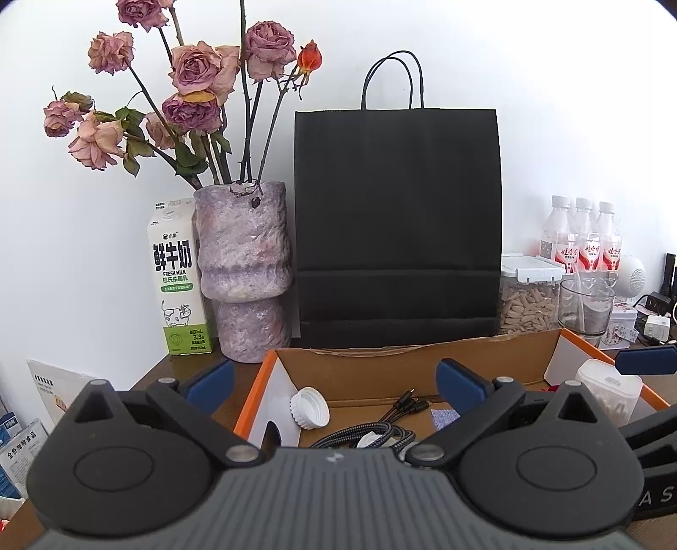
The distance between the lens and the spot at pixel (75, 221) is 0.508 metres.
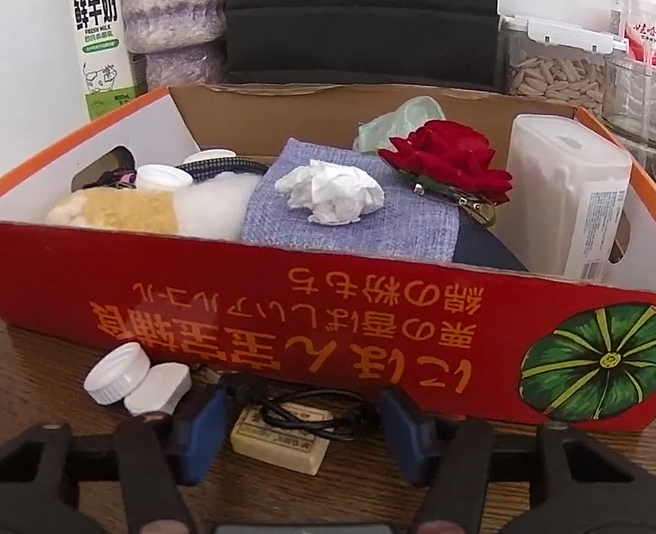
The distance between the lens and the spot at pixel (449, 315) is 0.139 metres.
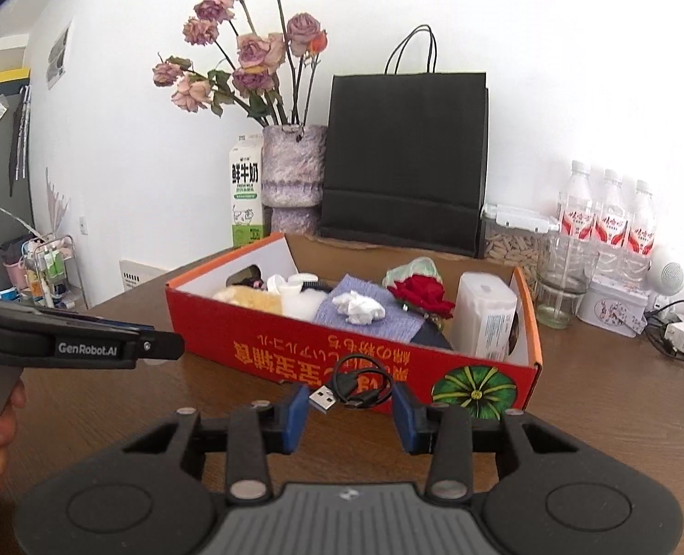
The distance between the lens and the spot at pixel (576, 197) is 0.429 metres.
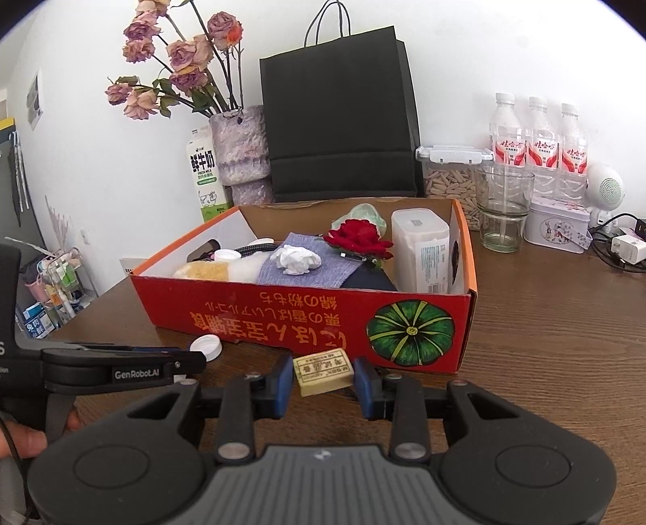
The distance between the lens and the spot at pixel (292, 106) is 0.435 metres.
